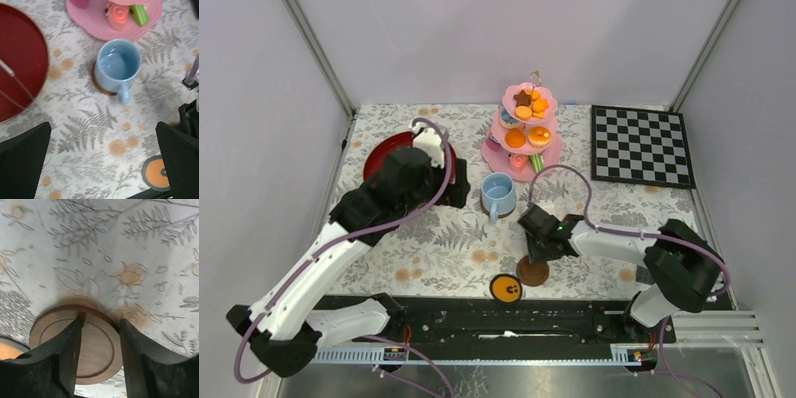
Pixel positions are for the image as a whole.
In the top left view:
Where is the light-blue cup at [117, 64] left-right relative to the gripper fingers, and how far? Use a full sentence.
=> For the fingers to line up with the light-blue cup at [117, 64], the hand should shift 1.1 in to the right.
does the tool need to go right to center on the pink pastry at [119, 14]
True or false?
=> True
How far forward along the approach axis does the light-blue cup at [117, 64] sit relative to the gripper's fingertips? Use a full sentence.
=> The light-blue cup at [117, 64] lies ahead of the gripper tips, along the gripper axis, by 10.7 in.
